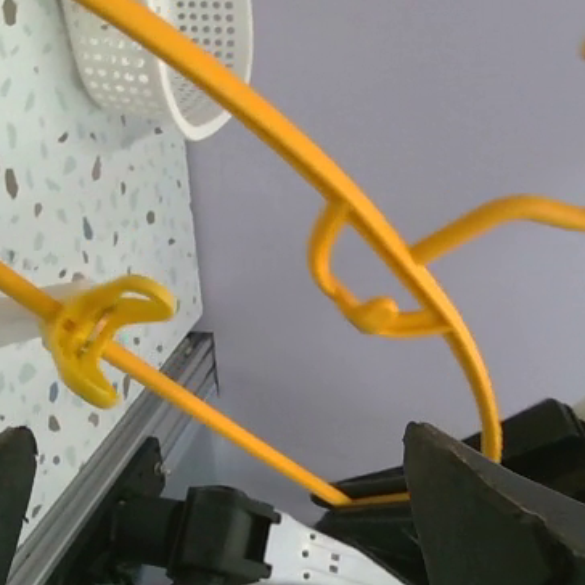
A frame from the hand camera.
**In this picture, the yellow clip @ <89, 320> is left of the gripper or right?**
For alignment with the yellow clip @ <89, 320>, the direction of travel is left.

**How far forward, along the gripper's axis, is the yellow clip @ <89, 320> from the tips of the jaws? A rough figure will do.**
The fingertips would draw even with the yellow clip @ <89, 320> after a forward move of 0.04 m.

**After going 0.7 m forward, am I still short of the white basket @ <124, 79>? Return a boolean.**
false

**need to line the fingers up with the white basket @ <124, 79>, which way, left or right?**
With respect to the fingers, the white basket @ <124, 79> is located on the left.

